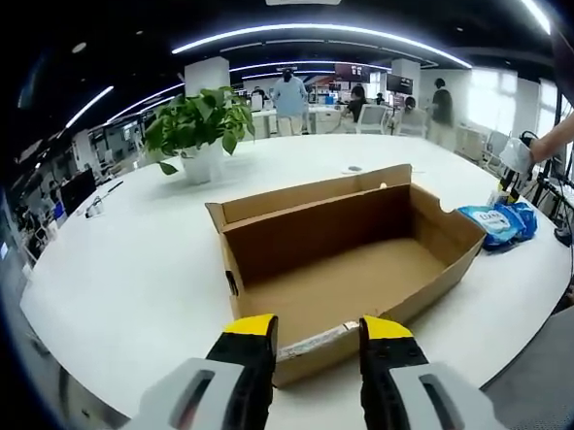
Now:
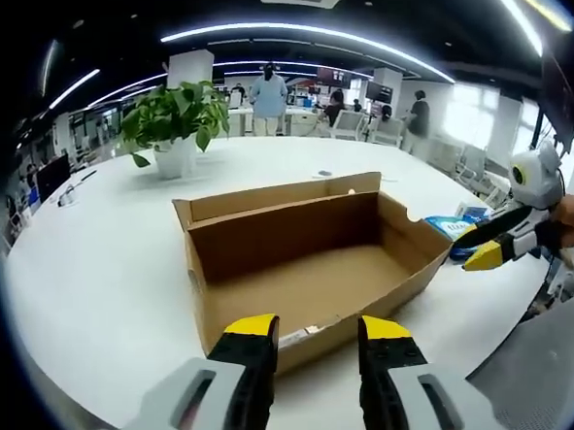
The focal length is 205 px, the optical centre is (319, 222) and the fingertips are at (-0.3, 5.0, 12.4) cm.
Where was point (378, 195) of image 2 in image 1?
[410, 187]
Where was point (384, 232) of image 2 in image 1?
[417, 225]
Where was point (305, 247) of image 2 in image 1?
[340, 243]
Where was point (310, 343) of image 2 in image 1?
[349, 338]
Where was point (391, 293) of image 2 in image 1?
[426, 287]
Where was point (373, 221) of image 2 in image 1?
[406, 214]
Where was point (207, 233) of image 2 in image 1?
[240, 234]
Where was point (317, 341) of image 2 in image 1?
[354, 337]
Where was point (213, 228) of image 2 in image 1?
[246, 229]
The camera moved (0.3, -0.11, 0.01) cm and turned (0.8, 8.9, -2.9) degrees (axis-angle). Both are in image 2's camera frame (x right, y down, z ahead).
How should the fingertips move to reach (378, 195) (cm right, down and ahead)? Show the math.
In image 1: (410, 187)
Lens distortion: small
With the camera's turn undone = (410, 187) rotated by (-0.8, -8.9, 2.9) degrees = (375, 195)
Disparity in x = 375 − 378 = -3 px, too small to triangulate
Depth by eye ≈ 32.6 cm
Right of the camera ≈ 9.7 cm
Down from the camera ≈ -4.4 cm
Offset = (right, down, depth) − fingertips = (9.7, -4.4, 32.6) − (-0.3, 5.0, 12.4) = (10.0, -9.4, 20.2) cm
If I closed now, would that point be between the fingertips? no
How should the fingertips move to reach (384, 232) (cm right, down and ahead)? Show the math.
In image 1: (417, 225)
Lens distortion: small
With the camera's turn undone = (417, 225) rotated by (-0.8, -8.9, 2.9) degrees = (380, 232)
Disparity in x = 380 − 384 = -4 px, too small to triangulate
Depth by eye ≈ 33.3 cm
Right of the camera ≈ 10.9 cm
Down from the camera ≈ 1.7 cm
Offset = (right, down, depth) − fingertips = (10.9, 1.7, 33.3) − (-0.3, 5.0, 12.4) = (11.2, -3.3, 20.9) cm
If I closed now, would that point be between the fingertips? no
